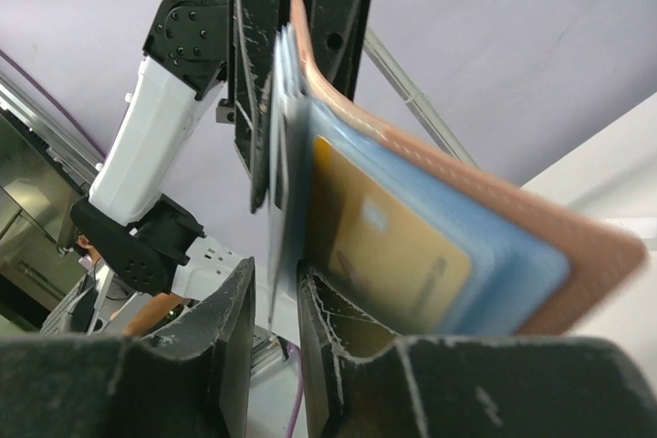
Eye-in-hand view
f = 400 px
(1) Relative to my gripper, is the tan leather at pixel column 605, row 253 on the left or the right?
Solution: right
